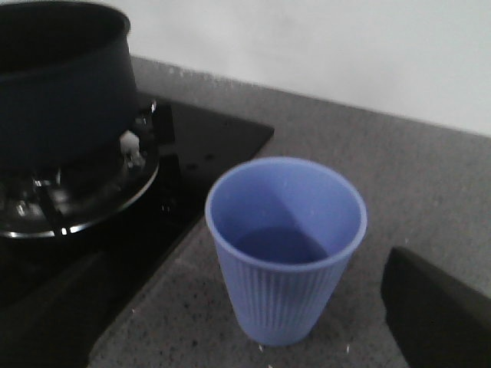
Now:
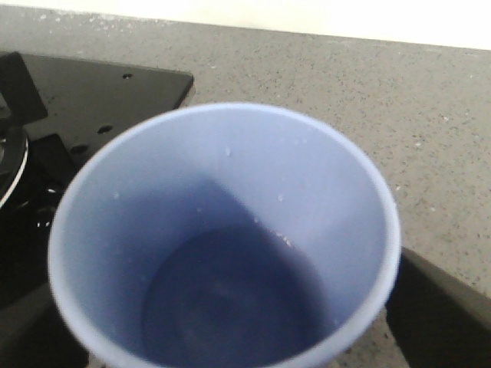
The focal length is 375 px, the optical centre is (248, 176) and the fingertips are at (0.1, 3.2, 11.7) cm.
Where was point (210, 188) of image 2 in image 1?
[273, 202]
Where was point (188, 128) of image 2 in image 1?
[267, 170]
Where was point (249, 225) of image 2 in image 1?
[292, 226]
